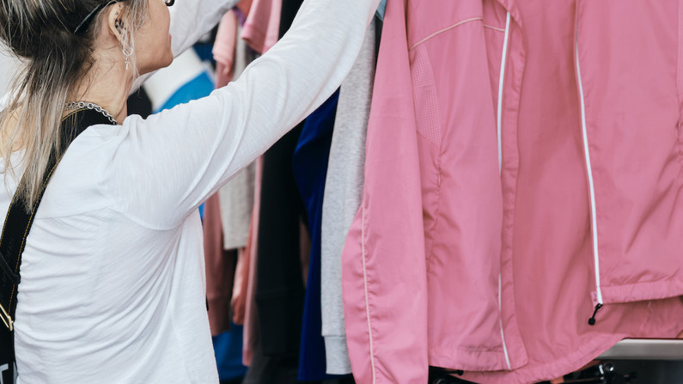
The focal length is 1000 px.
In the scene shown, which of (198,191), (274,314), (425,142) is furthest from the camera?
(274,314)

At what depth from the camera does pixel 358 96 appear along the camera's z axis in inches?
63.9

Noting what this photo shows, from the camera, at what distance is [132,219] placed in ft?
3.89

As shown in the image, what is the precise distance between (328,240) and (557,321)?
15.3 inches

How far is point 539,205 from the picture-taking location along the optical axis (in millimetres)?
1662

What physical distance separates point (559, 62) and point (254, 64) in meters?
0.61

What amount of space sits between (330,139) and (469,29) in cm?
32

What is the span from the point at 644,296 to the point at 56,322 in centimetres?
89

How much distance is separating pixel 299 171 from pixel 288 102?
0.48m

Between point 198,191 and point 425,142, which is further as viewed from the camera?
point 425,142

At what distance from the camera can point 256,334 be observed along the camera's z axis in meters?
2.03

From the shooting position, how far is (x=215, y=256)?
2309mm

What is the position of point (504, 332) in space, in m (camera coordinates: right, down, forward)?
(0.25, 0.22, 1.60)

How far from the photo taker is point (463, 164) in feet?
5.12

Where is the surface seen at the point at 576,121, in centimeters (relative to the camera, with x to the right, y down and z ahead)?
(38, -12, 168)

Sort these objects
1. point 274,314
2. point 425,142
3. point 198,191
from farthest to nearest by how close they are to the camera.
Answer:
point 274,314
point 425,142
point 198,191

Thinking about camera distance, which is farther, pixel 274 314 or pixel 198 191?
pixel 274 314

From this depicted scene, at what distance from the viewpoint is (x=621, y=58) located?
1595 mm

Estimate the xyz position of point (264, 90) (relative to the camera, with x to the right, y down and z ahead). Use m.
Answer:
(-0.10, -0.13, 1.25)

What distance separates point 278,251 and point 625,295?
2.03 ft

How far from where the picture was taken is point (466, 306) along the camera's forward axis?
1540mm

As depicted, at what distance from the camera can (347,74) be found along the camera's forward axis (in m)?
1.50
